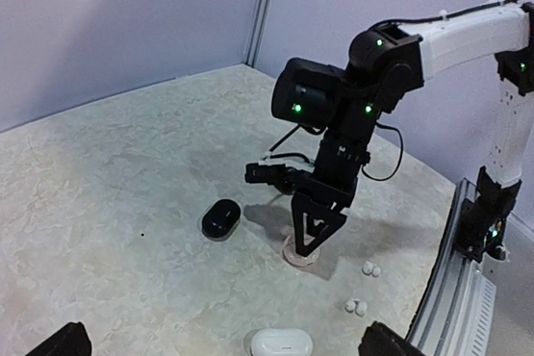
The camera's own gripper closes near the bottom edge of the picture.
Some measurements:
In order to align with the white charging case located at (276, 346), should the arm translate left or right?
Right
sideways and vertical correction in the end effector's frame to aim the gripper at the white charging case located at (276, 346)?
Right: 5.3 centimetres, then down: 19.6 centimetres
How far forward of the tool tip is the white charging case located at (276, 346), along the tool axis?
Around 14.0 centimetres
